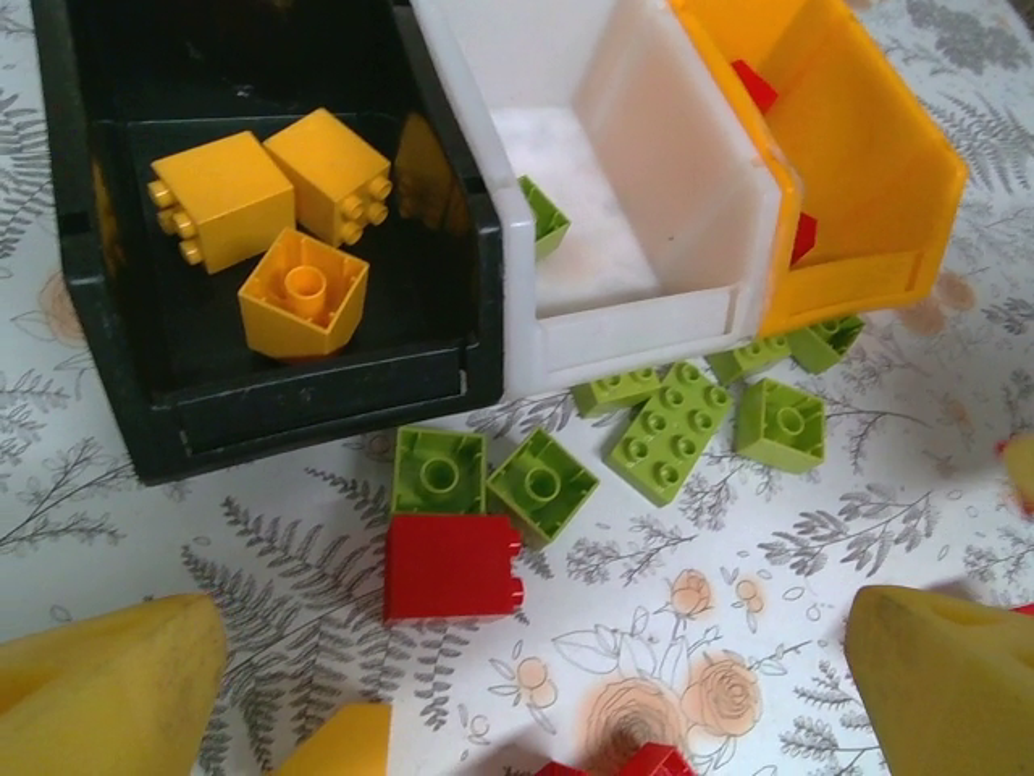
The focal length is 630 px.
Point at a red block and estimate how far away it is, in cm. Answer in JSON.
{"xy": [446, 561], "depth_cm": 19.8}
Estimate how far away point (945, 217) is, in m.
0.302
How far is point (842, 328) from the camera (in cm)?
31.2
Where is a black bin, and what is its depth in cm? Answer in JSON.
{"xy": [149, 80], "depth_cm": 25.1}
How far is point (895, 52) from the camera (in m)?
0.487
